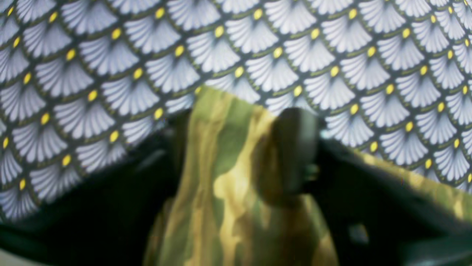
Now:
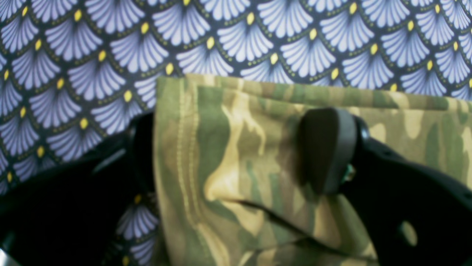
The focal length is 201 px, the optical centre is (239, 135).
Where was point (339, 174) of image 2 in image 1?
on the gripper
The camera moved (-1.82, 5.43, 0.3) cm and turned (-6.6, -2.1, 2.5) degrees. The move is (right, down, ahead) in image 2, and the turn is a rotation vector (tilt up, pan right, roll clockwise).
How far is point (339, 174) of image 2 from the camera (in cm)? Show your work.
Same point in image 1: it moves with the camera, so can't triangulate
Depth ≈ 8.1 cm
